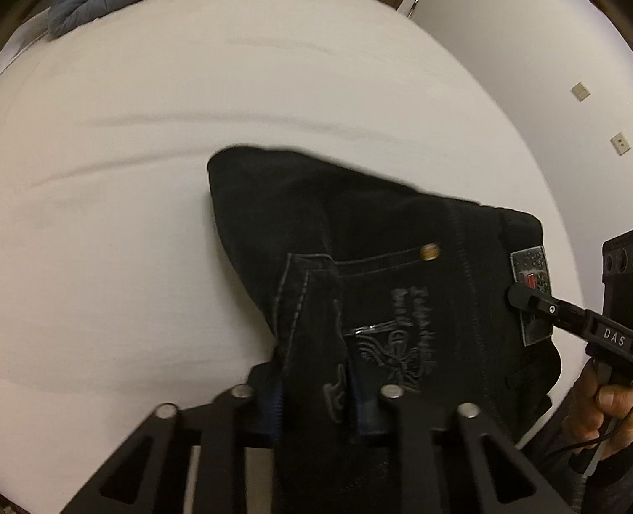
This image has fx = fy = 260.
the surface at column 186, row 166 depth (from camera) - 6 inches
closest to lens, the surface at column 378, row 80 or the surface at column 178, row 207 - The surface at column 178, row 207
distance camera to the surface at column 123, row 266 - 5 inches
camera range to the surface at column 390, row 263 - 6 inches
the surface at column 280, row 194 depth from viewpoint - 5 inches
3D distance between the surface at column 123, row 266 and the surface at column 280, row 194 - 4 inches
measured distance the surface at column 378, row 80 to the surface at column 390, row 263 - 11 inches
